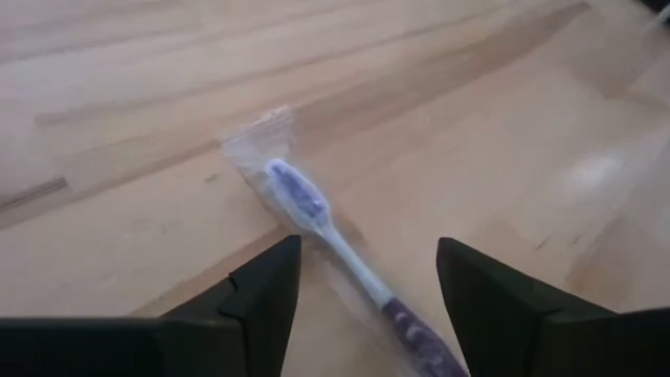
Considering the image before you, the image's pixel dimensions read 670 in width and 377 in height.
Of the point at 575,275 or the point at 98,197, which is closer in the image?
the point at 98,197

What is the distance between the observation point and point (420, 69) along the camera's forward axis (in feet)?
0.673

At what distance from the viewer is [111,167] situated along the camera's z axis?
121mm

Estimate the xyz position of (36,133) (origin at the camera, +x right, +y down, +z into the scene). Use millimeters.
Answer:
(-108, -21, 120)

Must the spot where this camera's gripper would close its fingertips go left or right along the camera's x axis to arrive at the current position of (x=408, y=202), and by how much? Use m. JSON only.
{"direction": "right", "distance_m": 0.021}

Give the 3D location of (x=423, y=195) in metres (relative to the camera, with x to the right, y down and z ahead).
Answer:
(0.039, 0.002, 0.154)

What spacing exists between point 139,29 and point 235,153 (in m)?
0.083

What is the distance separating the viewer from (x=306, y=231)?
12.7cm

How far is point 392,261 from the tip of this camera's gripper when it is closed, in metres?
0.027

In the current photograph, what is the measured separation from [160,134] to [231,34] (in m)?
0.074

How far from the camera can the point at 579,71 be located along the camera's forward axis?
26.3 centimetres

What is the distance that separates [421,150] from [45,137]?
0.154 meters

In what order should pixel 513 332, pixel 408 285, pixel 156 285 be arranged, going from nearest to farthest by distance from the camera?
pixel 513 332 < pixel 156 285 < pixel 408 285

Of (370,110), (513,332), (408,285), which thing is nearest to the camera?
(513,332)

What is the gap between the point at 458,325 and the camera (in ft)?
0.300

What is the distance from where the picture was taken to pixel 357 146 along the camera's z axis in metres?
0.159

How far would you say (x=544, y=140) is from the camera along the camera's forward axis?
0.663 ft

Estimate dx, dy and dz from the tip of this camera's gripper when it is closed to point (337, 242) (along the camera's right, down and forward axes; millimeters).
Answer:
(-10, 0, 16)

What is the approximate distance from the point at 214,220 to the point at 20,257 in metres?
0.055

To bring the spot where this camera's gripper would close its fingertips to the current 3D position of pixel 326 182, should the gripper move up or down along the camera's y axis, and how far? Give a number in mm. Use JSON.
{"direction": "up", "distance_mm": 23}

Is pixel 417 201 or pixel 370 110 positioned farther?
pixel 370 110

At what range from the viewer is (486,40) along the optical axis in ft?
0.815

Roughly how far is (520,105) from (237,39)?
176mm

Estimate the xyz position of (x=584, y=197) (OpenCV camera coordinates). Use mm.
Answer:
(136, 3, 186)

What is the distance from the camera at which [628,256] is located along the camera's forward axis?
17.0 centimetres

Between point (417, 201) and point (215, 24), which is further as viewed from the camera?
point (215, 24)

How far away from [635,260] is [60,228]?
24.9 centimetres
